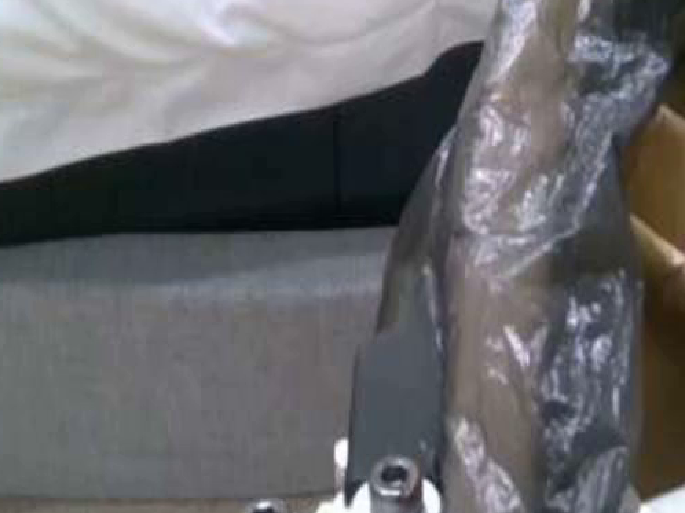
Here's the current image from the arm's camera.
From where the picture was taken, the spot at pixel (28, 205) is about 50 centimetres away.
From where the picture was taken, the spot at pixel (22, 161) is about 43 centimetres away.
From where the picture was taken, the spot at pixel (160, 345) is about 52 centimetres away.
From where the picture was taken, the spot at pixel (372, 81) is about 41 centimetres away.
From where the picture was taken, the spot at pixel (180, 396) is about 54 centimetres away.
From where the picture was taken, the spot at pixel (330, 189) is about 51 centimetres away.
